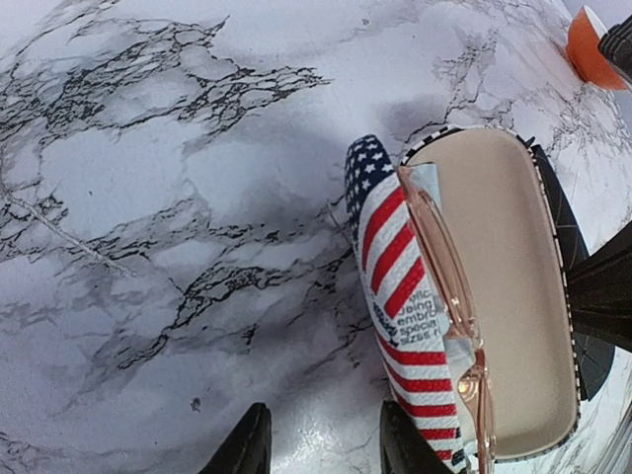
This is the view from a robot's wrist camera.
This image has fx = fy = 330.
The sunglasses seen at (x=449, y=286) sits 9.1 centimetres from the camera.
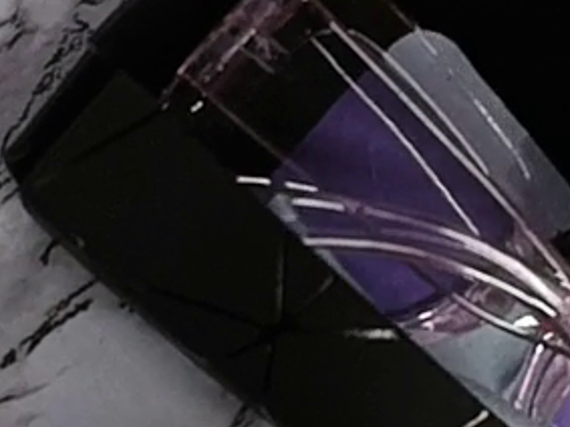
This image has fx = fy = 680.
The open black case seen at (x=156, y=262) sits 7.8 centimetres from the camera.
